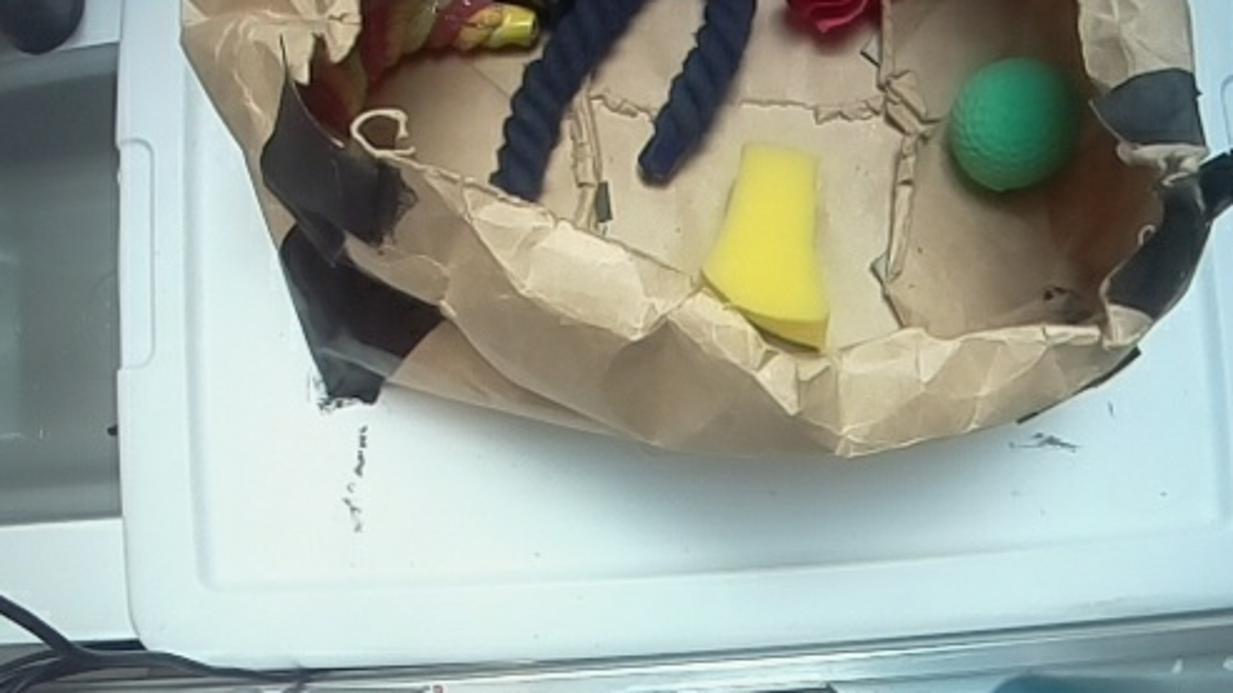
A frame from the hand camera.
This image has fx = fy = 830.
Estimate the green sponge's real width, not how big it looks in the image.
3.9 cm

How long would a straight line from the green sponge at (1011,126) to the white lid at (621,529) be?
17.9 cm

